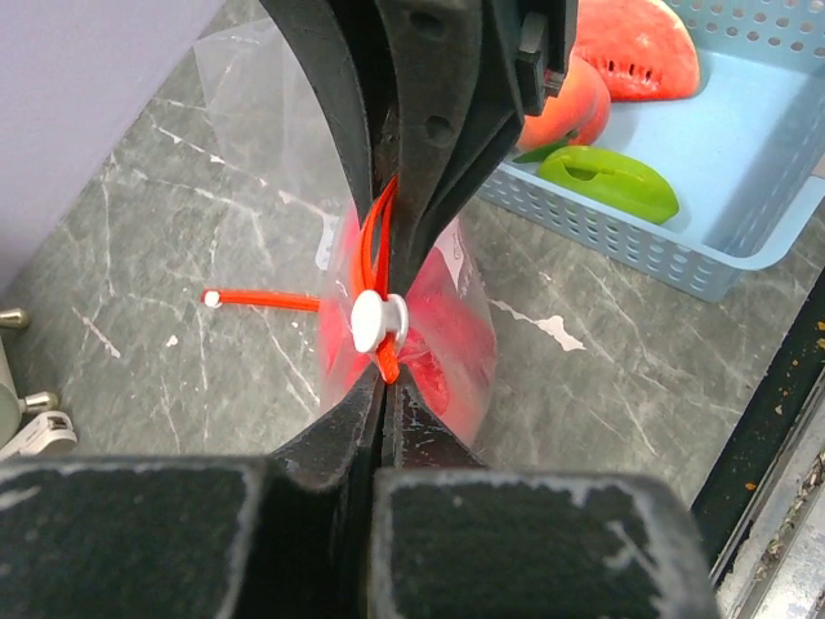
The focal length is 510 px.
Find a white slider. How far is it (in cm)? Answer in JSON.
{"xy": [377, 316], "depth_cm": 12.5}
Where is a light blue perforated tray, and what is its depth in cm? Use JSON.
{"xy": [737, 148], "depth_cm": 36.3}
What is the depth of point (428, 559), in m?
0.03
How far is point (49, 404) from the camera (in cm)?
49.2
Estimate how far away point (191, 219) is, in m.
0.53
